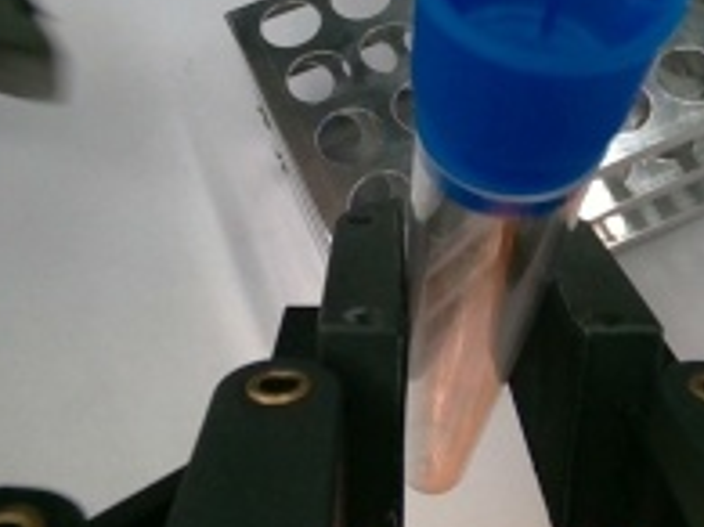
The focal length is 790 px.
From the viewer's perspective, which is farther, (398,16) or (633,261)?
(633,261)

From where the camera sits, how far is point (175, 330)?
280 millimetres

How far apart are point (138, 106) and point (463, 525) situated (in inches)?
8.14

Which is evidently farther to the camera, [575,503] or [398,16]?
[398,16]

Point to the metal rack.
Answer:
(698, 5)

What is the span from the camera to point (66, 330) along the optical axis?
0.936ft

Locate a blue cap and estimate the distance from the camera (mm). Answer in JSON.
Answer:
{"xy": [514, 73], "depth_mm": 36}

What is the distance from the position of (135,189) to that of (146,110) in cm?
3.8

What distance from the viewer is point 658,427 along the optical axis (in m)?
0.067

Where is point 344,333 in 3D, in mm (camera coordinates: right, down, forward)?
(-1, 6, 70)

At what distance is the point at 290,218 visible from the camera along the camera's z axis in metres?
0.293

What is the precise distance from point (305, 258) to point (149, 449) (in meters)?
0.082

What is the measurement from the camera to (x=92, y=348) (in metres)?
0.281

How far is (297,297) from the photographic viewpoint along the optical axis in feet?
0.916

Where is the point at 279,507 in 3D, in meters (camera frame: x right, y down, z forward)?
(-0.005, 0.016, 0.054)

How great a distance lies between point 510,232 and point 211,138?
274 millimetres

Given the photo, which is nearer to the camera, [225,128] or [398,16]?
[398,16]

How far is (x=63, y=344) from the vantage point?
0.283 meters

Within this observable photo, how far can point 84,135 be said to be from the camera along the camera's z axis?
0.322 m
